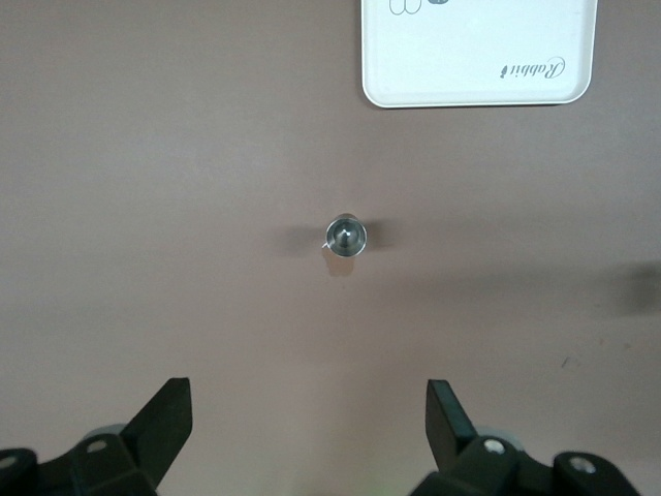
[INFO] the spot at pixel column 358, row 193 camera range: 0.577 meters
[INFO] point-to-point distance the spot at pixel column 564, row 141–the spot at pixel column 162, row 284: 0.621 meters
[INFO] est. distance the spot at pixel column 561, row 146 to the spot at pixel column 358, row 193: 0.294 meters
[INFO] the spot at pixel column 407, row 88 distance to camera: 0.549 meters
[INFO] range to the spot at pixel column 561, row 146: 0.562 meters
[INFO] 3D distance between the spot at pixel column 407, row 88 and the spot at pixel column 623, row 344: 0.509 meters
